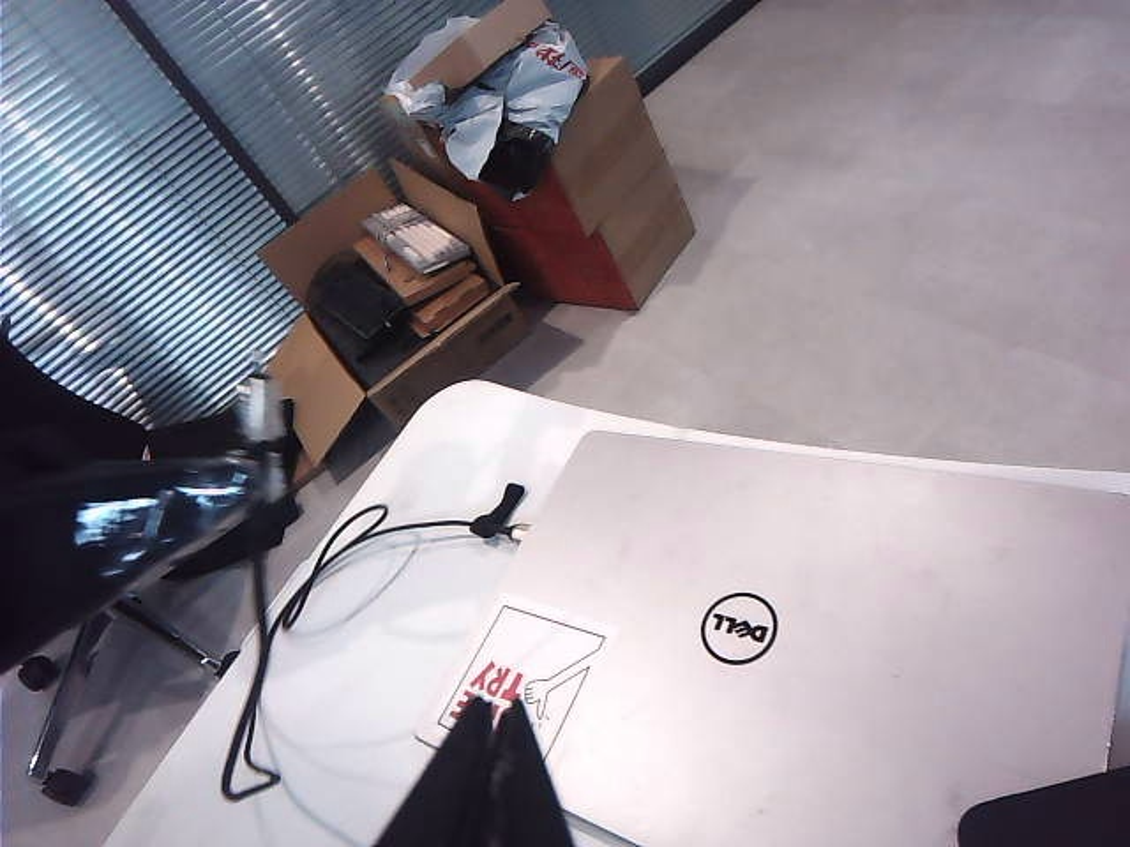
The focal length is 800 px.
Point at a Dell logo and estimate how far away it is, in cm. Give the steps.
Pixel: (738, 625)
Opposite edges: (701, 629), (775, 629)
Apparent size = 775 - 701 = 74 px
Actual size: about 3.8 cm
Depth = focal length * actual size / apparent size = 800 * 3.8 / 74 = 41.1 cm
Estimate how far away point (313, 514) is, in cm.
181.2
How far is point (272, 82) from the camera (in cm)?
199.3
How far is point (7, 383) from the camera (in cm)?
139.4
